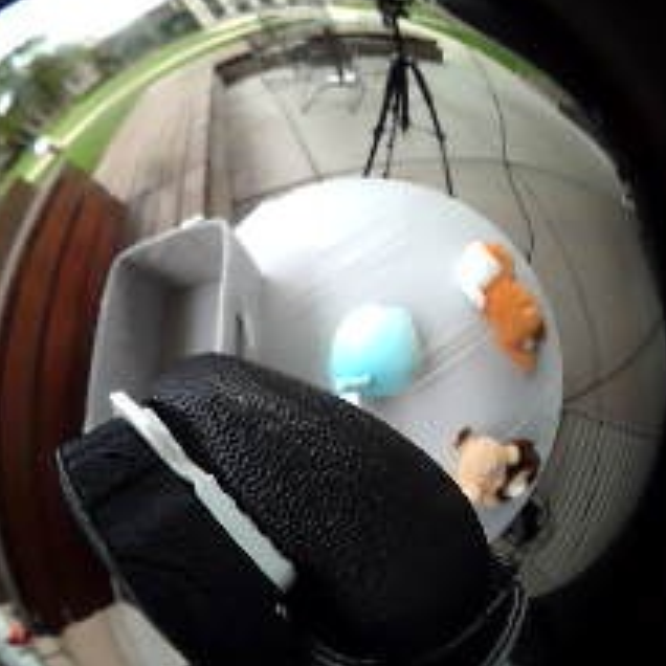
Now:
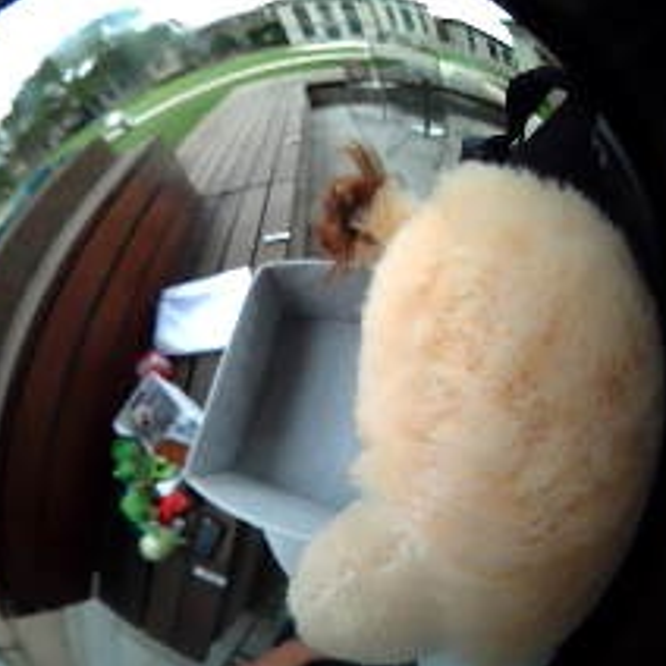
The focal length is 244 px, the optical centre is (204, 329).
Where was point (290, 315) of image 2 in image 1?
[171, 290]
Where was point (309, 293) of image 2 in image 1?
[172, 271]
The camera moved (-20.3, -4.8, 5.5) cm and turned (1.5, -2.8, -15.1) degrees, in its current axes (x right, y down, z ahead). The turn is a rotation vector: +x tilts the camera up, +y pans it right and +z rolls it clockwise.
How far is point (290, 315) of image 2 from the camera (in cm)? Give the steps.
Same point in image 1: (171, 290)
Lens distortion: small
Corrected for the turn = (171, 290) rotated by (-1.5, 2.8, 15.1) degrees = (193, 291)
Shift in x = 193 − 290 = -97 px
Pixels from centre = 193 − 204 = -11 px
Depth = (focal length × move right − pixels from centre × move ahead) ÷ shift = (244 × (-20.3) − (-11) × 5.5) ÷ (-97) = (-4953.2 − (-60.5)) ÷ (-97) = -4892.7 ÷ (-97) = 50.4 cm
